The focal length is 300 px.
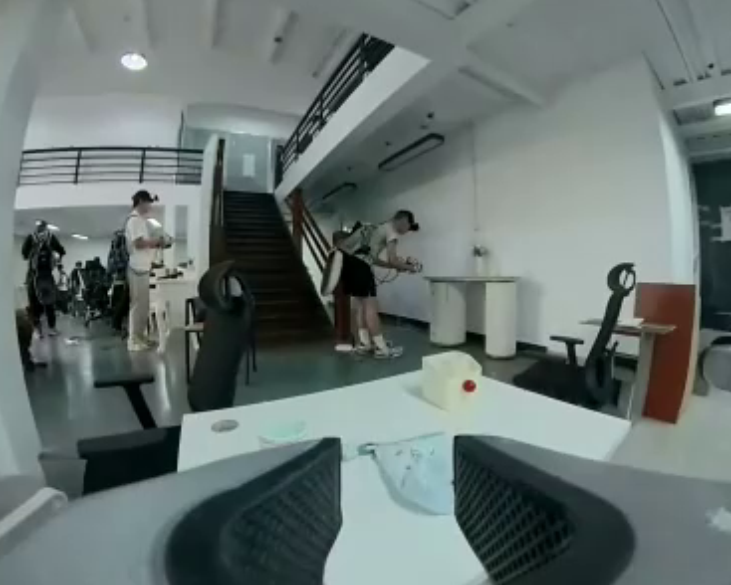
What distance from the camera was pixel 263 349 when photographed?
3125mm

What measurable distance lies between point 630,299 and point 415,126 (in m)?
2.917

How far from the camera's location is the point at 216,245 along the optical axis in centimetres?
287.5

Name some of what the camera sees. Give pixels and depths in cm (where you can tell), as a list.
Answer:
- staircase (257, 259)
- pouch (421, 470): 37.2 cm

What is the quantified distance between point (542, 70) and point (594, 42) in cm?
52.2

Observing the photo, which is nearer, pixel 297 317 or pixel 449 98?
pixel 449 98

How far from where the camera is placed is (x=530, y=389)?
5.211 feet

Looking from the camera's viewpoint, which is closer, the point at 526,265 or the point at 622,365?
the point at 622,365

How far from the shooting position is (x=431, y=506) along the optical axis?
0.332 m

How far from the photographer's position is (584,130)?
1.993 m

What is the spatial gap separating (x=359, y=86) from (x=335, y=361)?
9.121 ft

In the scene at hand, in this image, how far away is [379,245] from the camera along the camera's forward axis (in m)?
2.805

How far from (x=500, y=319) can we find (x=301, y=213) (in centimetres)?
354.2

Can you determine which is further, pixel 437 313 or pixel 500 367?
pixel 437 313

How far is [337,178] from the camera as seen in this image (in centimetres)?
511.0

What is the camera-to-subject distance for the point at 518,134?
2595 mm

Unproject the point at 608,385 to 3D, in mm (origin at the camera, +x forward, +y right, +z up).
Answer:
(1361, 1374, -536)

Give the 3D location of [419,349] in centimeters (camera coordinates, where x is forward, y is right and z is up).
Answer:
(313.4, 57.0, -60.9)
